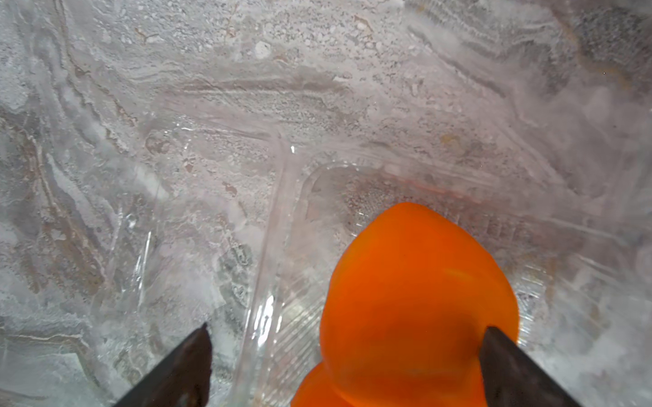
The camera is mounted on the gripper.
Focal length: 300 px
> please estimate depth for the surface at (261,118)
18.4 cm from the camera.
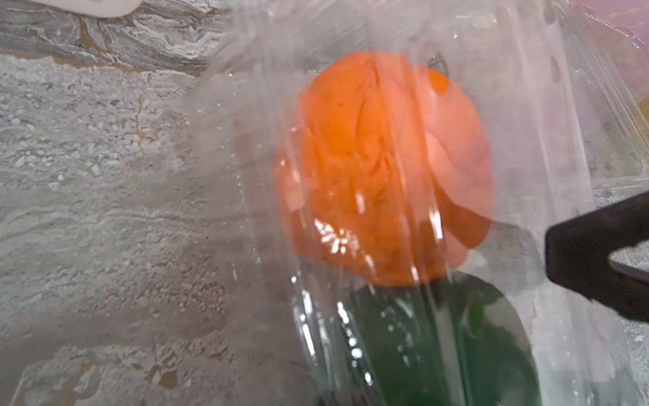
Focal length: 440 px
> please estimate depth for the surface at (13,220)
14.5 cm from the camera.
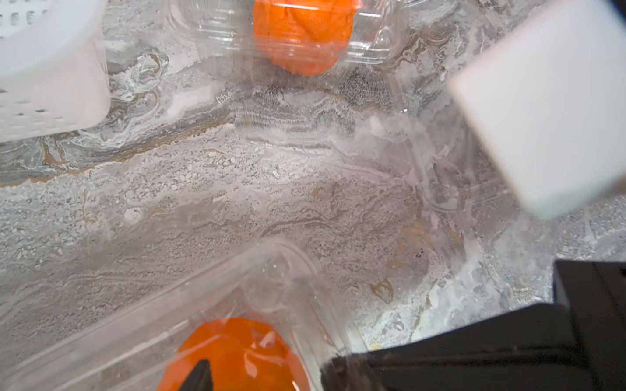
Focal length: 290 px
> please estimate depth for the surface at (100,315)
15.7 cm from the camera.
